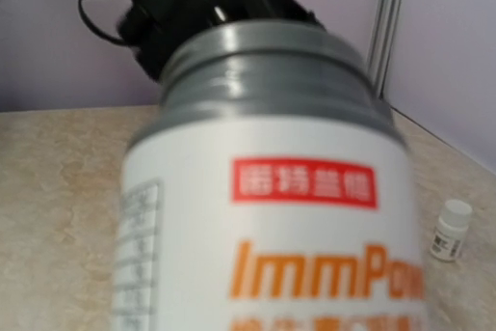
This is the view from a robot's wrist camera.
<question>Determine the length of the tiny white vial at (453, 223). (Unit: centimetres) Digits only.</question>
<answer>6.5</answer>
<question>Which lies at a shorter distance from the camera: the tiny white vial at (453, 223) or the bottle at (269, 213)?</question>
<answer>bottle</answer>
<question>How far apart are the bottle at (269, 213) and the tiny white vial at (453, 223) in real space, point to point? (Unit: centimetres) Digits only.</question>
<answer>46.2</answer>
